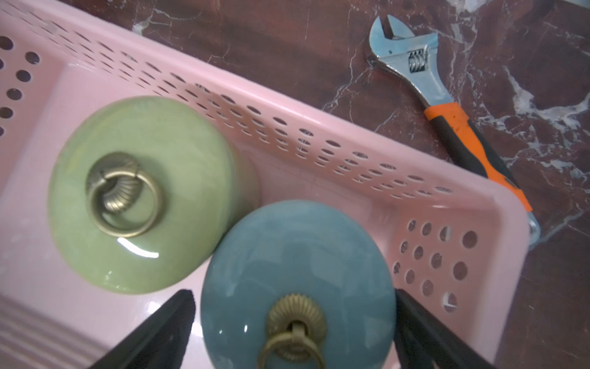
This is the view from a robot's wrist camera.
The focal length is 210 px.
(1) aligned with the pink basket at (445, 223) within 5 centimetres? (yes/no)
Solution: no
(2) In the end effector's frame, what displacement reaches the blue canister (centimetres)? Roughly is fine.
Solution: 0 centimetres right, 2 centimetres up, 1 centimetre back
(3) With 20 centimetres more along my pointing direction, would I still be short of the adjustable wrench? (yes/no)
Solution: no
